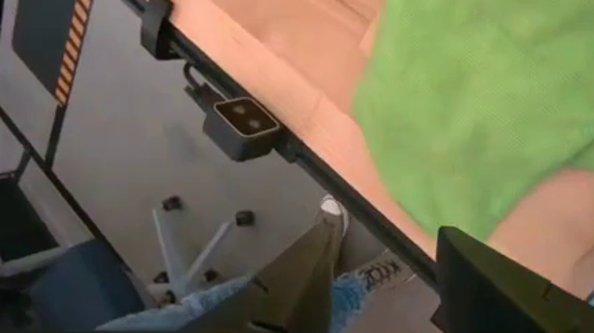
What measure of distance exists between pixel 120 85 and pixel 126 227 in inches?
26.26

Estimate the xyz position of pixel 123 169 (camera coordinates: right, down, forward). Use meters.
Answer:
(-0.773, 0.012, 2.062)

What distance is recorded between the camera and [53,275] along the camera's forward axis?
1426mm

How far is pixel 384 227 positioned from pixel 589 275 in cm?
14.8

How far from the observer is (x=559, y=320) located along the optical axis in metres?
0.058

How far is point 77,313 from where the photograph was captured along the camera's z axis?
137.4 centimetres

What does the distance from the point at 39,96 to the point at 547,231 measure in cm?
257.6

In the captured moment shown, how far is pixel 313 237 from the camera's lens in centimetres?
9.6

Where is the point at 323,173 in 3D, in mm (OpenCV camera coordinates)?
(23, 6, 370)

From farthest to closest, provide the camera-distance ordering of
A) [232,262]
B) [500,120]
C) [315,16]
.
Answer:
[232,262]
[315,16]
[500,120]

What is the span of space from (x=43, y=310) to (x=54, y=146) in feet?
3.659

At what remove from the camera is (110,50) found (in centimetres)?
192.8

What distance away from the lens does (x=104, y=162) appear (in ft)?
7.022

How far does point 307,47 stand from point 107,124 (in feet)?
6.281

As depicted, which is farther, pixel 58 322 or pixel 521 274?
pixel 58 322

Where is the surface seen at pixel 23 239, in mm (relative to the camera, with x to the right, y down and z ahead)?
(-1433, 386, 2467)

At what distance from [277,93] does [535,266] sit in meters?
0.242

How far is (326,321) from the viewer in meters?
0.090

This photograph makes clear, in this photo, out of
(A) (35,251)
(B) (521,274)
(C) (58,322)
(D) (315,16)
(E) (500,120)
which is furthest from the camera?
(A) (35,251)

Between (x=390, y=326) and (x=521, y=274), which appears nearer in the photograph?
(x=521, y=274)

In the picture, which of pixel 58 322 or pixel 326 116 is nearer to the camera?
pixel 326 116

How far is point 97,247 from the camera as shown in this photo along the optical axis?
4.530 ft

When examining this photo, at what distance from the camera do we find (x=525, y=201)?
278 millimetres
